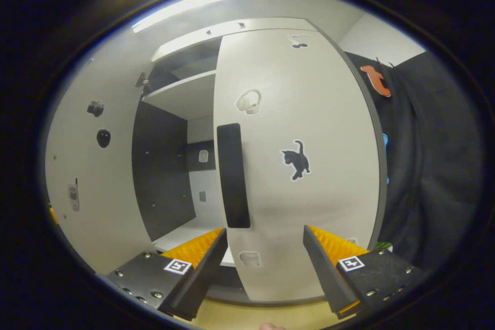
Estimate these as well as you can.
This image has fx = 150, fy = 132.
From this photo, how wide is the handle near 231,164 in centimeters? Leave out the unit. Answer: 2.8
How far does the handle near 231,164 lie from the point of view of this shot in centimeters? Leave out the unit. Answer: 16.3
